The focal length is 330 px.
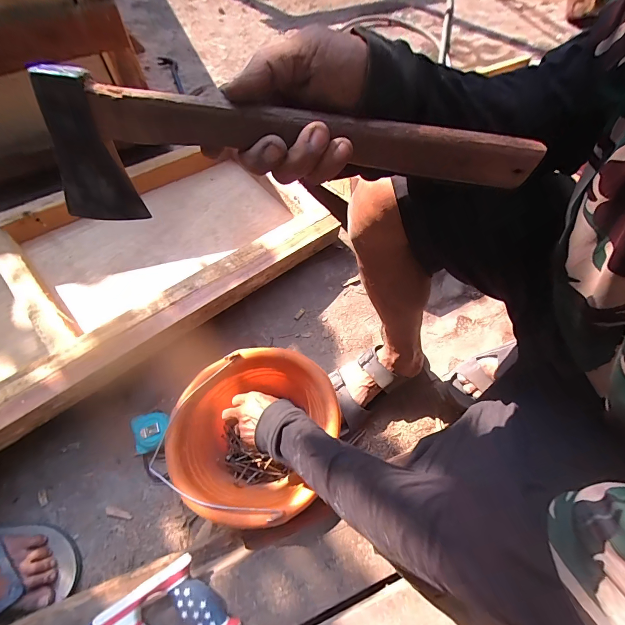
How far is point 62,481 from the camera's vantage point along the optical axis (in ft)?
1.96

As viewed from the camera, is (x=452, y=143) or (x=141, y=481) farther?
(x=141, y=481)

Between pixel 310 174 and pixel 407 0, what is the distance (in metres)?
1.92

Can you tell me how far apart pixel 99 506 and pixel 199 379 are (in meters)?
0.31

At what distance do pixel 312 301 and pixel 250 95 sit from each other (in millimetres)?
587

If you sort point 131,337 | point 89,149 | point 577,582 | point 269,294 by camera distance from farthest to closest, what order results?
point 269,294 > point 131,337 > point 89,149 > point 577,582

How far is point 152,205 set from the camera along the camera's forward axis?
2.591 feet

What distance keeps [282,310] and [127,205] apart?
1.700 ft

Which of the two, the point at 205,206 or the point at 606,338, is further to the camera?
the point at 205,206

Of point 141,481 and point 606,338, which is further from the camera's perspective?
point 141,481

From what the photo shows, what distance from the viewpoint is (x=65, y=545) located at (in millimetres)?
545

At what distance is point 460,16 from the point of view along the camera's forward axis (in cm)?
139.1

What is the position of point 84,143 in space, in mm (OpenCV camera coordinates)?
(-153, -114, 223)

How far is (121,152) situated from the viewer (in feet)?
0.77

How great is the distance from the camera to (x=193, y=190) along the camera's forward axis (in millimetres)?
821

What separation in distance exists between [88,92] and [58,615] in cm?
66.9

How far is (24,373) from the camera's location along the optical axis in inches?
21.16

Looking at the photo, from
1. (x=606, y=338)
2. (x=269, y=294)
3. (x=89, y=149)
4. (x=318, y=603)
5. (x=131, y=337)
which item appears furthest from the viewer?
(x=269, y=294)

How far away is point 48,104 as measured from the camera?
20.3cm

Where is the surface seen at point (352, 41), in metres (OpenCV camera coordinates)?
(0.024, -0.160, 0.196)

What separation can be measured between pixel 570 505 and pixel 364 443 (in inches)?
18.40

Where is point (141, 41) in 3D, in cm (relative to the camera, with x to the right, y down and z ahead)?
(-60.7, -96.0, 117.6)

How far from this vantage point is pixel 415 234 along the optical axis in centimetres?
39.6
